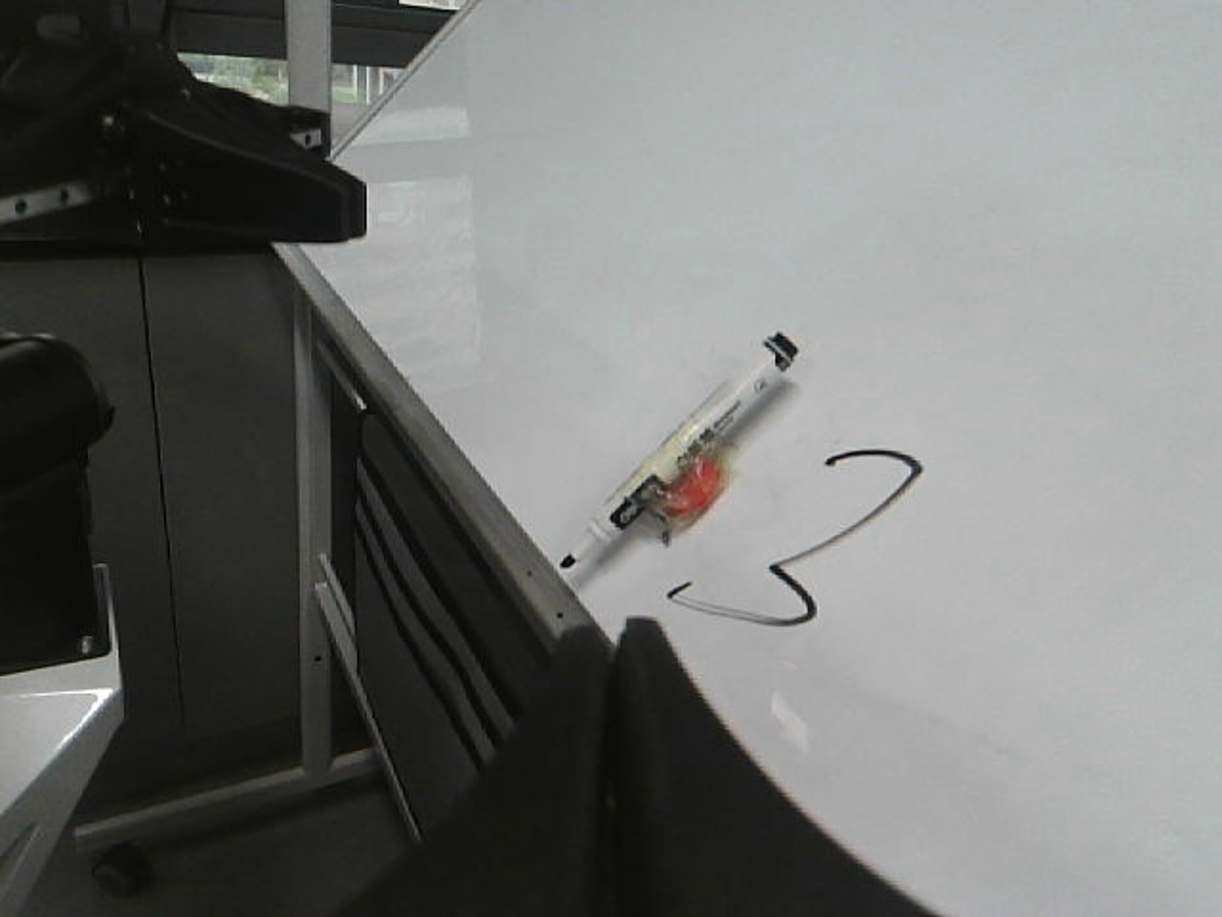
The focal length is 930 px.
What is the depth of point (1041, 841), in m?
0.264
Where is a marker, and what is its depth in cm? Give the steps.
Location: (736, 396)
Endpoints: (564, 568), (790, 343)
Apparent span = √((790 − 564)² + (568 − 343)²) = 319 px
True span ≈ 13.5 cm
Depth = focal length × true span / apparent span = 930 × 13.5 / 319 = 39.4 cm
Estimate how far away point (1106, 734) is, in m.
0.268
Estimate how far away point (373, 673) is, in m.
0.871
